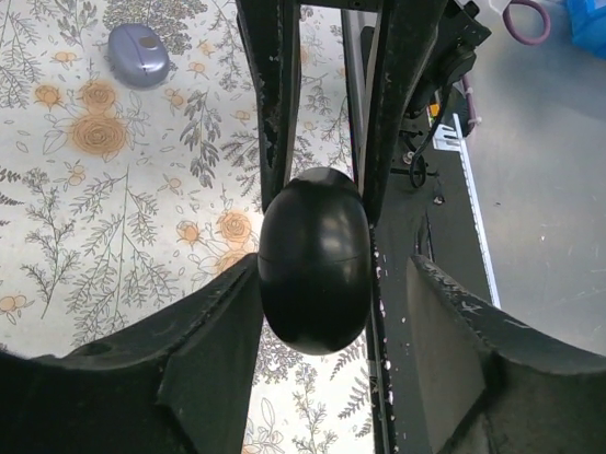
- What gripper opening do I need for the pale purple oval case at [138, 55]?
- 2.1 in
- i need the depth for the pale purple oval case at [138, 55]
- 16.6 in
